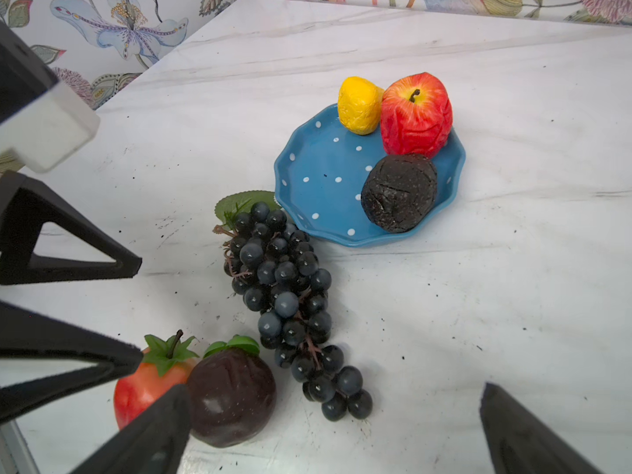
how far left or right do the fingers have to go to be in line with the blue polka-dot fruit bowl at (324, 180)
Reply in plain English. -> From here, 1.4 cm to the left.
How far ahead of the fingertips, along the gripper's axis, is the blue polka-dot fruit bowl at (324, 180)? Reply in plain English. -> It's 25.4 cm.
